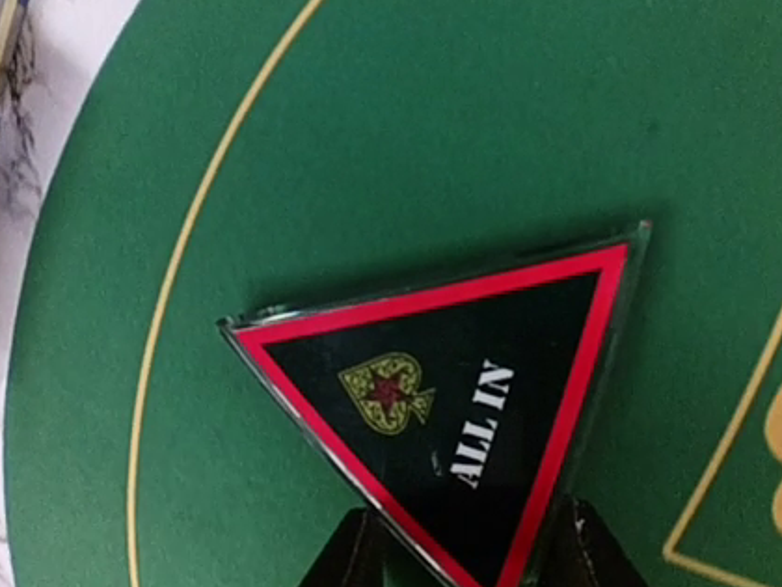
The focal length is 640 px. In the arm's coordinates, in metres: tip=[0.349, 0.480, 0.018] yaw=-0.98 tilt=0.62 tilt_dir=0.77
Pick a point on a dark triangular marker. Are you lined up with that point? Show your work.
Dark triangular marker: pixel (444, 394)
Going straight down, the gripper lands at: (470, 536)
Error right in the image: about -0.004 m
Error up in the image: about 0.025 m
Image right, in the arm's axes = (cos(yaw), sin(yaw)) = (cos(-0.98), sin(-0.98)) = (0.557, -0.830)
Image up, in the arm's axes = (-sin(yaw), cos(yaw)) = (0.830, 0.557)
Move = error right * image right + error up * image up = -0.004 * (0.557, -0.830) + 0.025 * (0.830, 0.557) = (0.019, 0.017) m
New position = tip + move = (0.349, 0.480) + (0.019, 0.017) = (0.368, 0.497) m
Distance to move = sqrt(0.019^2 + 0.017^2) = 0.025 m
Lined up (within 0.02 m)? 0.025 >= 0.02, so no
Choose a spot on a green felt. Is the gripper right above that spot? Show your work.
Green felt: pixel (736, 6)
Going straight down, the gripper lands at: (470, 536)
Error right in the image: about 0.048 m
Error up in the image: about 0.087 m
Image right, in the arm's axes = (cos(yaw), sin(yaw)) = (cos(-0.98), sin(-0.98)) = (0.557, -0.830)
Image up, in the arm's axes = (-sin(yaw), cos(yaw)) = (0.830, 0.557)
Move = error right * image right + error up * image up = 0.048 * (0.557, -0.830) + 0.087 * (0.830, 0.557) = (0.099, 0.009) m
New position = tip + move = (0.349, 0.480) + (0.099, 0.009) = (0.448, 0.489) m
Distance to move = sqrt(0.099^2 + 0.009^2) = 0.099 m
Lined up (within 0.02 m)? 0.099 >= 0.02, so no
